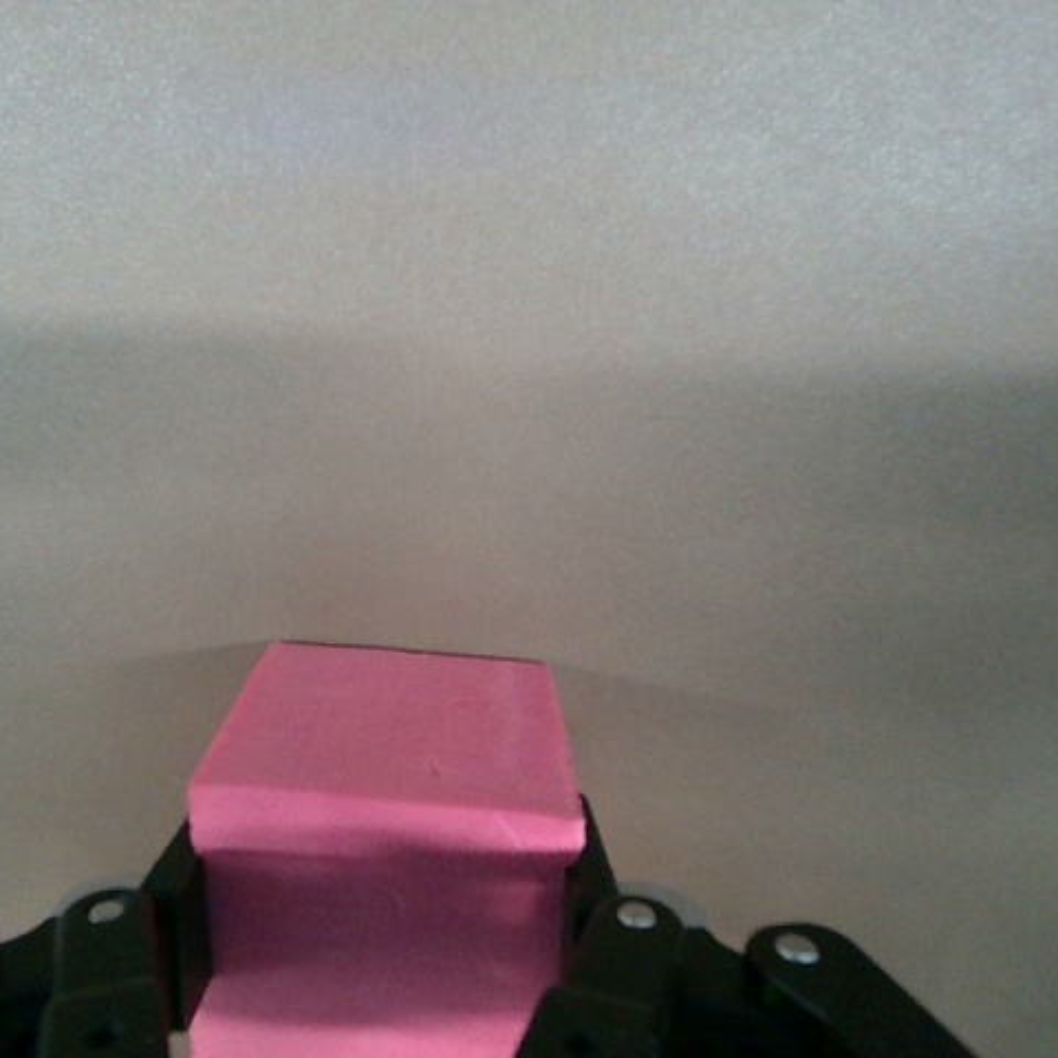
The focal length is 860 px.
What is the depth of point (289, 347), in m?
0.16
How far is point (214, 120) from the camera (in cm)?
15.0
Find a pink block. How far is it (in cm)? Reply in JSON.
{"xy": [389, 816], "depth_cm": 12.9}
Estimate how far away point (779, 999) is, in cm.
10.0
